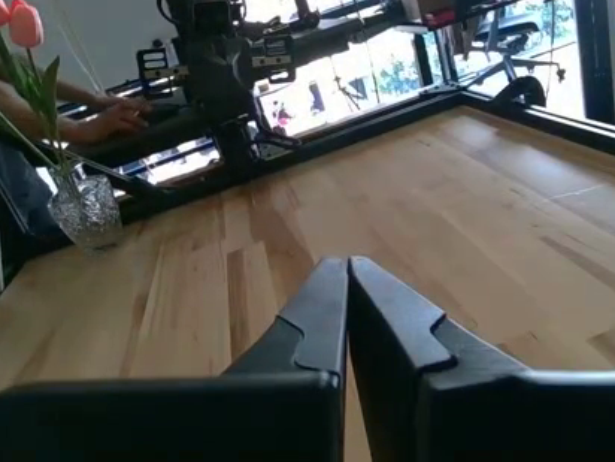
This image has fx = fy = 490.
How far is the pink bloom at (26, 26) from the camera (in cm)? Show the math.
Physical size ≈ 4.2 cm
Opposite edges: (26, 3), (26, 47)
Size in pixels = 47 − 3 = 44 px
Depth = focal length × physical size / size in pixels = 490 × 4.2 / 44 = 46.8 cm
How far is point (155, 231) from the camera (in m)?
0.689
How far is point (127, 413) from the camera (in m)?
0.035
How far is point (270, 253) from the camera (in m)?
0.520
